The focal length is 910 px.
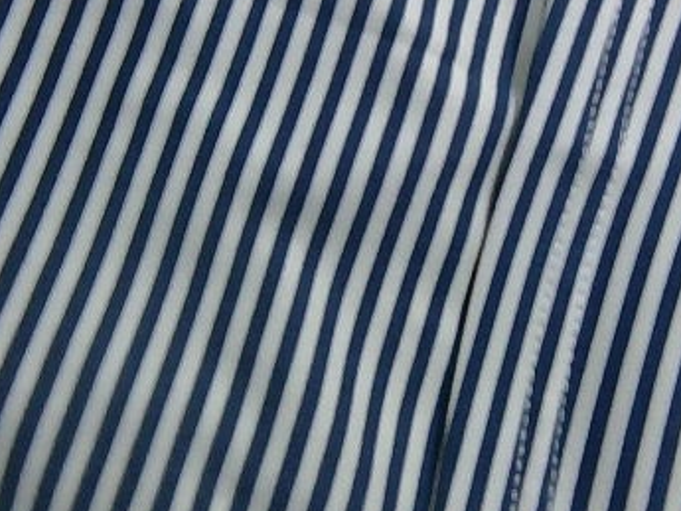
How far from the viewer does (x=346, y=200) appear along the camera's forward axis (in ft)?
0.54

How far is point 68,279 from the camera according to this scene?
0.524 ft

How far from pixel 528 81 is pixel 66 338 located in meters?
0.10

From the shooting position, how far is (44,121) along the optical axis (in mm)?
161

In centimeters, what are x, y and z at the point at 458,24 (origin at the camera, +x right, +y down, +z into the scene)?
(2.3, -4.4, 17.2)

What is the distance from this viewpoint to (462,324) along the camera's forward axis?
6.67 inches

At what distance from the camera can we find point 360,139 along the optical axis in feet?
0.54

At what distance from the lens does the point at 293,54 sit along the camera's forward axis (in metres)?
0.17

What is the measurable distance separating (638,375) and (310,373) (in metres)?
0.06

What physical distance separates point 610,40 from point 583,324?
54 millimetres

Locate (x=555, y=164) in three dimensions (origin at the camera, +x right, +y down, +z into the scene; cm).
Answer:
(4.0, -1.7, 16.7)

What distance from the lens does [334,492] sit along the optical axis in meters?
0.16

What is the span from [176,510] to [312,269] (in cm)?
4.7

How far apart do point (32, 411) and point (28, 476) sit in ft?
0.04

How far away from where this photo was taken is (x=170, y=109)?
0.16 meters

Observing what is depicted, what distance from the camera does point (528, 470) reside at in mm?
164

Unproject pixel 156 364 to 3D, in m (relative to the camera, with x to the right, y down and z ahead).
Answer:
(-0.032, 0.019, 0.160)

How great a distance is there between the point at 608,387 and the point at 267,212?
2.73 inches
